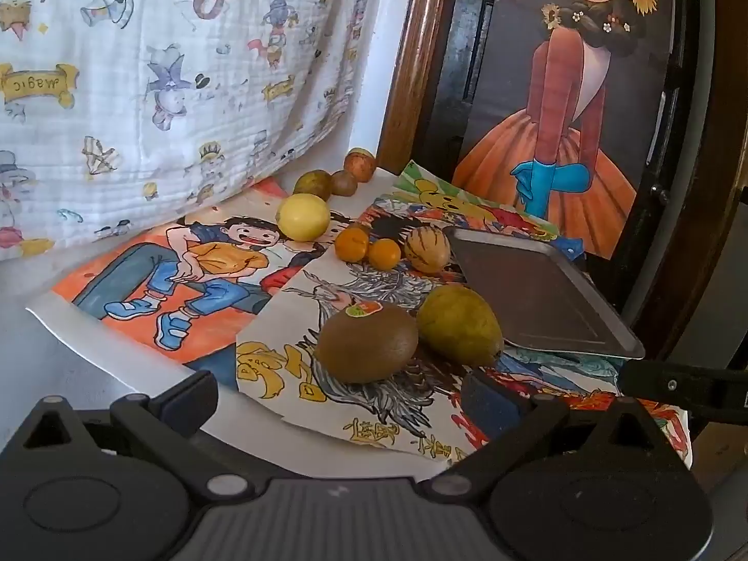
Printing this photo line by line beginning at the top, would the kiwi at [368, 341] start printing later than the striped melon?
yes
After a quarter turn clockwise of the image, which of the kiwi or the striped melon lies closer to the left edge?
the kiwi
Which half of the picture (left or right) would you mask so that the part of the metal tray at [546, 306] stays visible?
left
